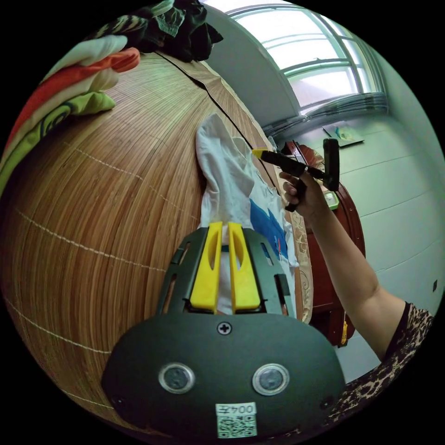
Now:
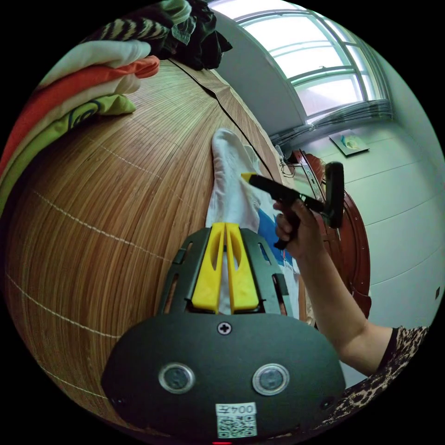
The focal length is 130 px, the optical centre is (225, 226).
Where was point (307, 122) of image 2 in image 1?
[301, 113]
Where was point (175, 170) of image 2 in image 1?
[159, 167]
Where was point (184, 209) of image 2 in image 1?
[169, 210]
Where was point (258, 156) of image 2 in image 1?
[251, 148]
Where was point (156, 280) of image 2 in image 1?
[143, 292]
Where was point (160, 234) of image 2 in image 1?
[143, 241]
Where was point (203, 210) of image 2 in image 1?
[192, 209]
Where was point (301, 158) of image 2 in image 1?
[295, 149]
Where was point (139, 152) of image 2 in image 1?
[117, 151]
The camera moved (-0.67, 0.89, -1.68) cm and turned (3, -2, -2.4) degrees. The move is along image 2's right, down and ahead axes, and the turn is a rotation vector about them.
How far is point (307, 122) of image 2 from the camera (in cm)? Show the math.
In image 1: (301, 113)
Lens distortion: too large to triangulate
Estimated depth ≈ 171.5 cm
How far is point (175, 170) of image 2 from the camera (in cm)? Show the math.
In image 1: (159, 167)
Lens distortion: too large to triangulate
Estimated depth ≈ 17.6 cm
